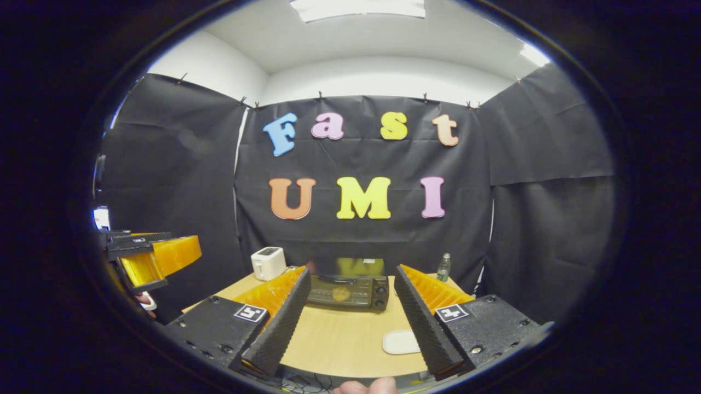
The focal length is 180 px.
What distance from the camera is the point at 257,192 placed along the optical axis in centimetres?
108.0

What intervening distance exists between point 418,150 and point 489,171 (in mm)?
618

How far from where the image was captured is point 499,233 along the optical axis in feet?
2.725

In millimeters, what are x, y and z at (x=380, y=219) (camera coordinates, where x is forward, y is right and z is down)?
(1130, 190, 141)

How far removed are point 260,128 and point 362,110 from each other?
2.599 feet

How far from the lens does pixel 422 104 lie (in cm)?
115.7

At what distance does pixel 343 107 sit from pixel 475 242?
1.508m

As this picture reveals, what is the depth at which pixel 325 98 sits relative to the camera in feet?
3.883

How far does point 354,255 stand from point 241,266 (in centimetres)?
86.6

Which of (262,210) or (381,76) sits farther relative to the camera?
(381,76)

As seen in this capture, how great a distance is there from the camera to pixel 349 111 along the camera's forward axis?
3.897 feet

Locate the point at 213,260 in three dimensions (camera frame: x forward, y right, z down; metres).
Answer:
(0.800, -0.890, 0.435)

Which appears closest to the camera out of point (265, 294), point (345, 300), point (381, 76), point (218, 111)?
point (265, 294)

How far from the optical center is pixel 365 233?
112.2 cm

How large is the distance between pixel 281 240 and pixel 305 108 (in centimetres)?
111.9

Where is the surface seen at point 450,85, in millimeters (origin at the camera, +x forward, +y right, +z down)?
(1175, 1005, -1325)

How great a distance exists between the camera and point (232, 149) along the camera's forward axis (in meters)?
0.967

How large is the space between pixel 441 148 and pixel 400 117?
1.324 ft

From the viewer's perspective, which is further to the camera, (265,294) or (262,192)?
(262,192)

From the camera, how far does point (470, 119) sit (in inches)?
42.69

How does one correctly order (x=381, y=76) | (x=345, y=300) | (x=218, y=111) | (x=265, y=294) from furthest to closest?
(x=381, y=76) > (x=218, y=111) > (x=345, y=300) > (x=265, y=294)

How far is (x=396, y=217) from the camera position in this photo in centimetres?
111.8

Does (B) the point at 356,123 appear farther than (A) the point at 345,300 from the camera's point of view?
Yes
